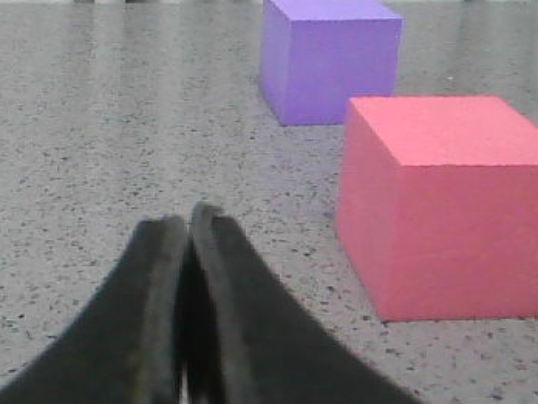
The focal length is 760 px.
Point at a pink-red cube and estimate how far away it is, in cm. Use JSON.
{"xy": [456, 194], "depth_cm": 24.2}
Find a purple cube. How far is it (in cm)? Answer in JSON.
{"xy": [330, 44], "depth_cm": 39.8}
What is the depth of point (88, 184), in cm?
34.4
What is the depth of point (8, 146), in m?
0.380
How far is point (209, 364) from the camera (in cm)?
8.6
